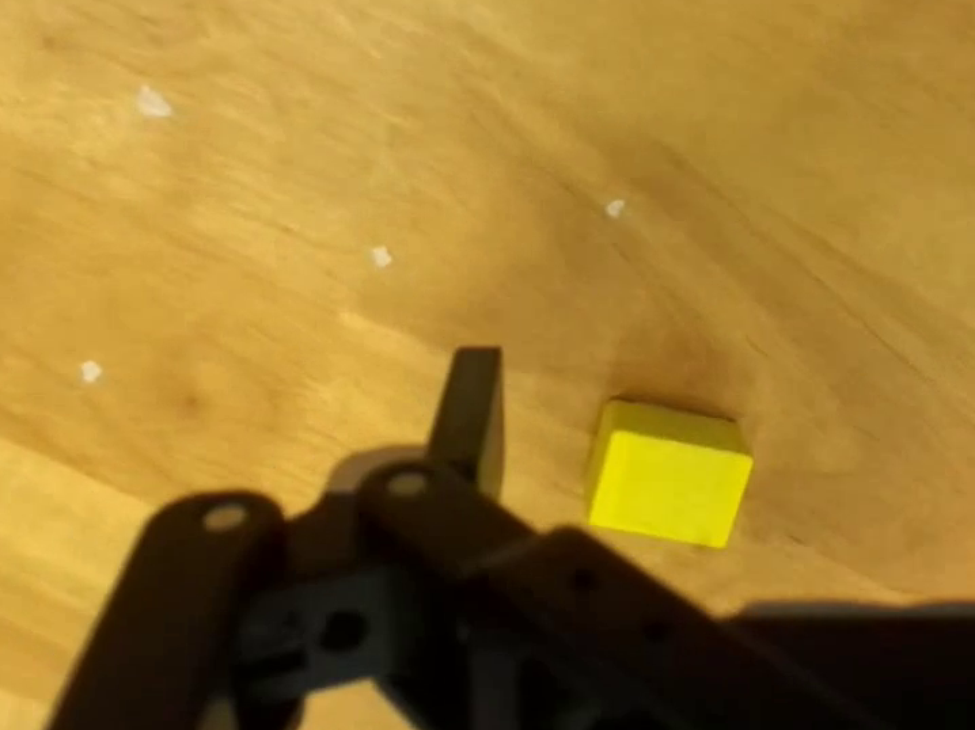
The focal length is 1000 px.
Q: Edge to edge, how wide is the yellow cube?
A: Approximately 39 mm.
